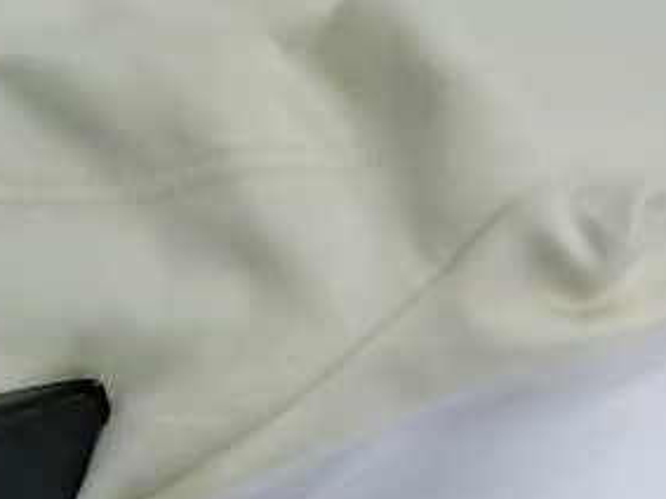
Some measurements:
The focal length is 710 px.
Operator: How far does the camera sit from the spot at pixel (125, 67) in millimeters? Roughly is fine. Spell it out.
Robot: One hundred fourteen millimetres.
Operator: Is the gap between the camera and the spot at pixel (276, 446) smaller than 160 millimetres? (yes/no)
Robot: Yes.
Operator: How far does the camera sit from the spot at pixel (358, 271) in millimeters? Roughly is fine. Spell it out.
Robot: One hundred five millimetres.
